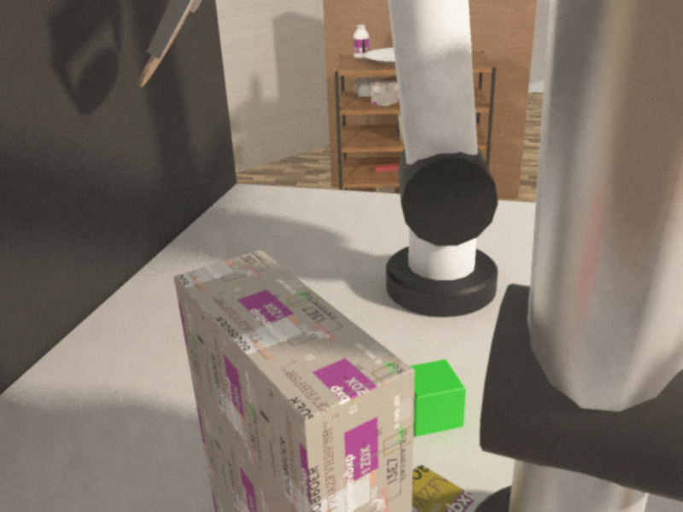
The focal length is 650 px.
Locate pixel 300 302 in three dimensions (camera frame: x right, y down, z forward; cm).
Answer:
(-2.3, 2.6, 36.5)

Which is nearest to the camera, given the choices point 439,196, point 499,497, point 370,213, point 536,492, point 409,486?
point 409,486

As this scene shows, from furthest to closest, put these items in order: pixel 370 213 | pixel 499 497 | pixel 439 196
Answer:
pixel 370 213, pixel 439 196, pixel 499 497

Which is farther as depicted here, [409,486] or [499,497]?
[499,497]

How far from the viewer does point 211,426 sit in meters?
0.42

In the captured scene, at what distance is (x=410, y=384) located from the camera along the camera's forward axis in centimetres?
31.0

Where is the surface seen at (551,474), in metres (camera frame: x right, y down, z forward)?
(0.115, 0.119, 0.353)

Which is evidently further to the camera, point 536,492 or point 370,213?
point 370,213

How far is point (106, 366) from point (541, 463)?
48.2 centimetres

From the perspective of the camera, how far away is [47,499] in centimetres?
52.1

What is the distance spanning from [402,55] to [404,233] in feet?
1.11

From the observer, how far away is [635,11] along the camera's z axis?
18.4 cm

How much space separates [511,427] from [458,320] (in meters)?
0.40

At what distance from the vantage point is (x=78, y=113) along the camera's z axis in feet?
2.38

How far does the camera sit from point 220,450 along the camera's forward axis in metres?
0.42

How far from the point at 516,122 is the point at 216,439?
8.355 feet

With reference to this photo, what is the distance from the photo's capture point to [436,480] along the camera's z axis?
523mm

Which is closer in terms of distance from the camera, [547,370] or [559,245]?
[559,245]

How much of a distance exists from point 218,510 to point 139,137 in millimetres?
531

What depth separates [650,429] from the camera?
305mm

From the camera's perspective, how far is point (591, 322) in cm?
27.4

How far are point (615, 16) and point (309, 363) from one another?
0.20m

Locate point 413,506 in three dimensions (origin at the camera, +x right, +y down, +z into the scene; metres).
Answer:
(0.056, 0.193, 0.500)
